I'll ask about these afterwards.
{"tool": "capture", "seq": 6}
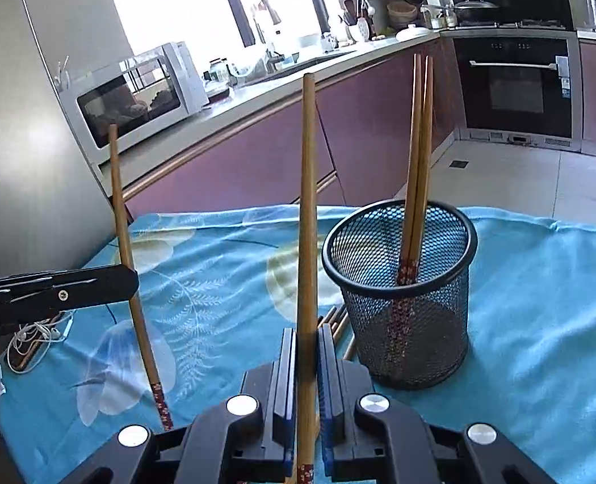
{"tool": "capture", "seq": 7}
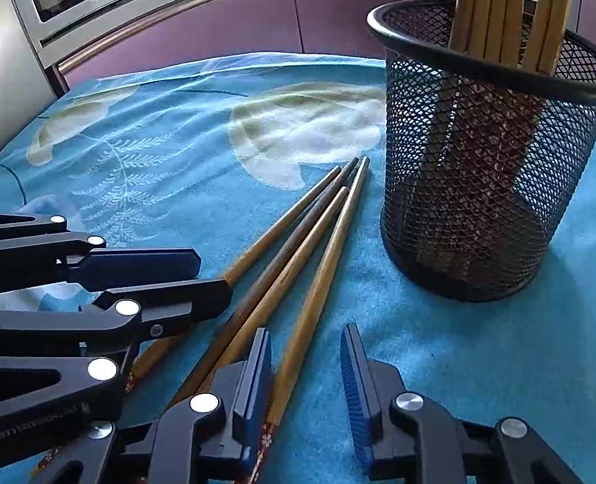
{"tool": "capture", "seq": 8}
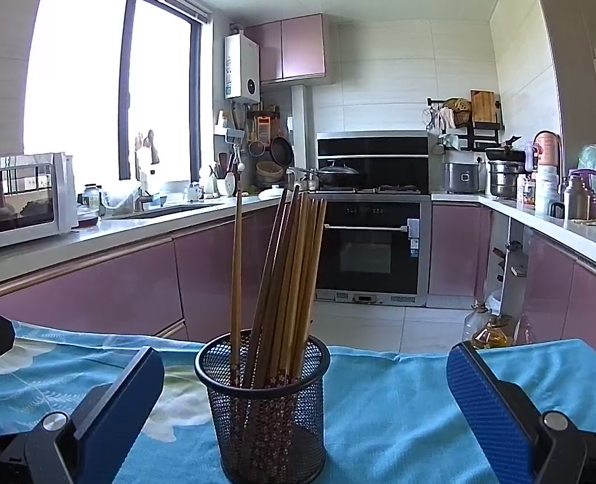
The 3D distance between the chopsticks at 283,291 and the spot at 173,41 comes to 2.49 meters.
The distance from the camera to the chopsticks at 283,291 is 0.26 meters.
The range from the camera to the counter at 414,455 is 0.23 meters.
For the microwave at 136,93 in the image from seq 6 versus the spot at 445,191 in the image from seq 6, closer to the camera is the microwave at 136,93 in the image from seq 6.
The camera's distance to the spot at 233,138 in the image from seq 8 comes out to 2.55 meters.
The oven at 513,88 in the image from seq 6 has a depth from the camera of 1.73 meters.
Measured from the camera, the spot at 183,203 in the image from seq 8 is 2.04 meters away.
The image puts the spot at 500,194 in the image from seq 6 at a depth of 1.58 meters.
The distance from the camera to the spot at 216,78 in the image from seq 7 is 0.30 meters.
